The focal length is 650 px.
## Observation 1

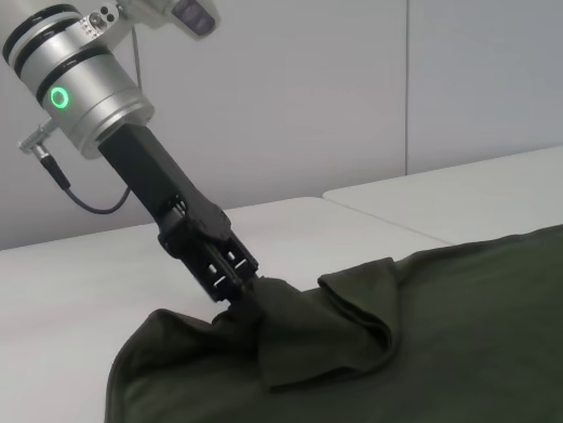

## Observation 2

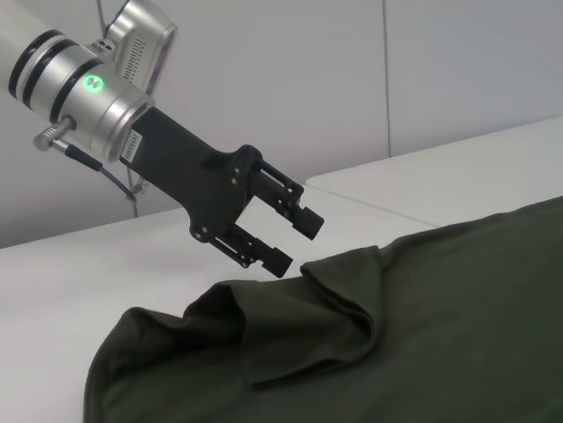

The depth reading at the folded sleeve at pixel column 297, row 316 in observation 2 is 0.435 m.
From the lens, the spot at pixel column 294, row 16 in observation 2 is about 0.897 m away.
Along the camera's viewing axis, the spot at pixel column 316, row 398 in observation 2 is 0.375 m out.
